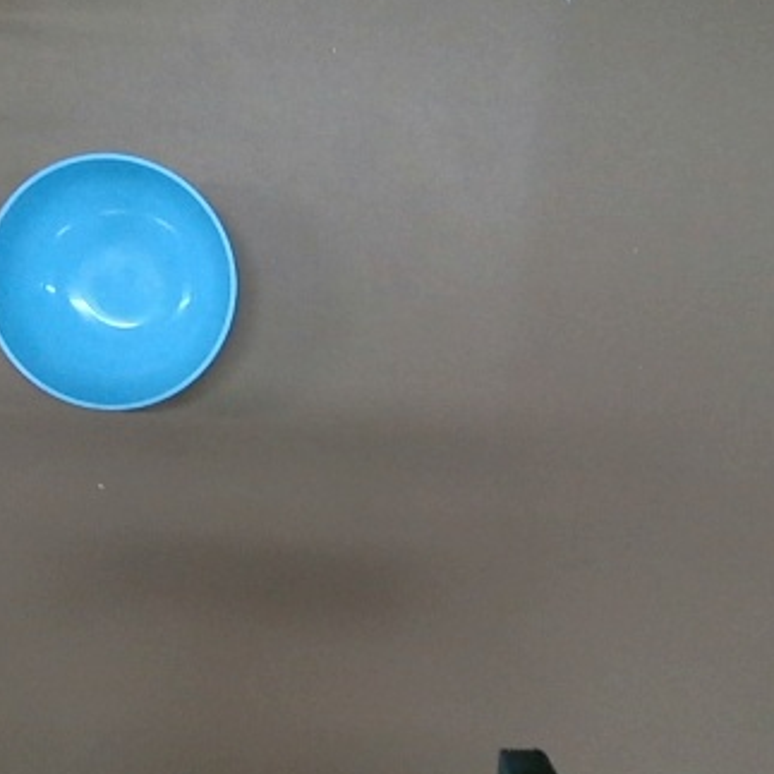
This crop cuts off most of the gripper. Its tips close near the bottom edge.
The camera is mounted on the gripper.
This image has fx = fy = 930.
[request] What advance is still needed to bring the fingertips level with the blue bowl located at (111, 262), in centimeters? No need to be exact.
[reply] Roughly 37 cm
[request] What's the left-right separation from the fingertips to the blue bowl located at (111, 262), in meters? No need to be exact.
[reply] 0.09 m to the left
